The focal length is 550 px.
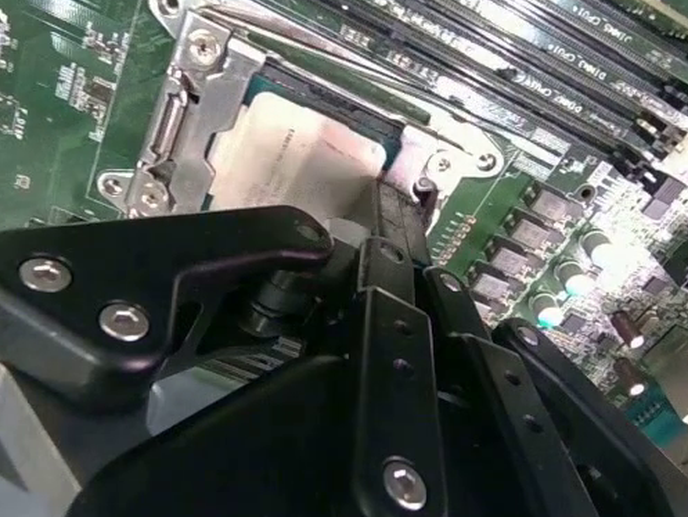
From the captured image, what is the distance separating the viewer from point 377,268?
11.7 centimetres

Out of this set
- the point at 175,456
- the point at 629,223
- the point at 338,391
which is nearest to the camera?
the point at 175,456

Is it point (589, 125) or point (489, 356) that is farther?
point (589, 125)

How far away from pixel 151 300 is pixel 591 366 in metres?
0.17

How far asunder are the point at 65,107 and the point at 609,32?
147 millimetres

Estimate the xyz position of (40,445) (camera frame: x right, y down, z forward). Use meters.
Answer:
(-0.037, 0.023, 0.067)

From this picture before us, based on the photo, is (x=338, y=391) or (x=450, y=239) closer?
(x=338, y=391)

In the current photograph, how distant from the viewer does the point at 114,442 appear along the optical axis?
0.228 ft

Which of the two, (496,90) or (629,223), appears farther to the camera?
(629,223)

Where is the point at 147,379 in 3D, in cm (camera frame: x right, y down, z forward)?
(-2.6, 1.6, 7.2)

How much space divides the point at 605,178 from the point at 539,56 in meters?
0.04

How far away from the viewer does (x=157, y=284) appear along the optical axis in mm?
81

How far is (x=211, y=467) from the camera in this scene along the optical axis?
65mm

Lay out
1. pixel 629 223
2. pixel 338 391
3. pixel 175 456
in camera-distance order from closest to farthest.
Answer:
pixel 175 456
pixel 338 391
pixel 629 223

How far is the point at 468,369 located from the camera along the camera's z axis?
0.10 metres

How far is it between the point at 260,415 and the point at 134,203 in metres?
0.11

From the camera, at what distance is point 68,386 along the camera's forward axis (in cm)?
6.9

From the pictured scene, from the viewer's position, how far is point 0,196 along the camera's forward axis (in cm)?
16.8

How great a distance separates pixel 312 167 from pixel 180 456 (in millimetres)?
101

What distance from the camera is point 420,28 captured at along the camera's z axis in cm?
13.7

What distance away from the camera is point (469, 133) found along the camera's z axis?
0.498 feet

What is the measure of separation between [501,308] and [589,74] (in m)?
0.08

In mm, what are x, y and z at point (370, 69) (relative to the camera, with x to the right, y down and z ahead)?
(7, -50, 143)
